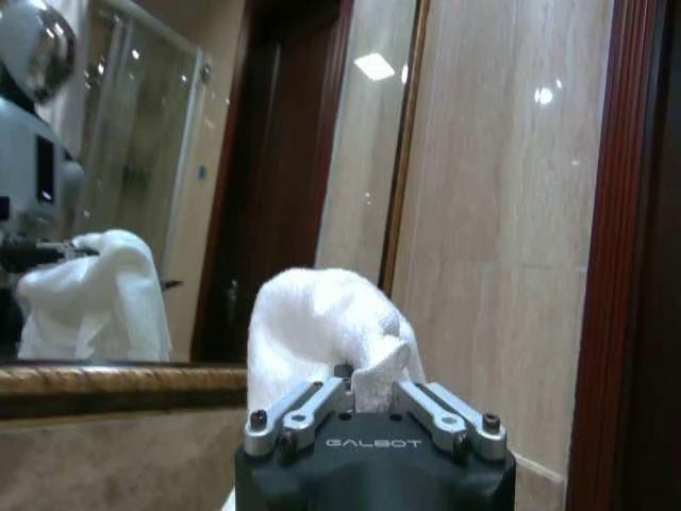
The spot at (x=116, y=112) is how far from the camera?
Depth: 190.9 centimeters.
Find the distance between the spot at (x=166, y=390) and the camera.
The camera is 48.3 centimeters from the spot at (x=166, y=390).
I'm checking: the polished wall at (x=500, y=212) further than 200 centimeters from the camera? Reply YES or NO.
NO
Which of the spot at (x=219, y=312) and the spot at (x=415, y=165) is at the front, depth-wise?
The nearer one is the spot at (x=415, y=165).
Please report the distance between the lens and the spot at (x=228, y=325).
That's 158.9 centimeters.
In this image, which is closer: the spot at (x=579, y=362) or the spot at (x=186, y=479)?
Looks like the spot at (x=186, y=479).
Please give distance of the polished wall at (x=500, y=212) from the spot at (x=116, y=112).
203.2 centimeters or so.
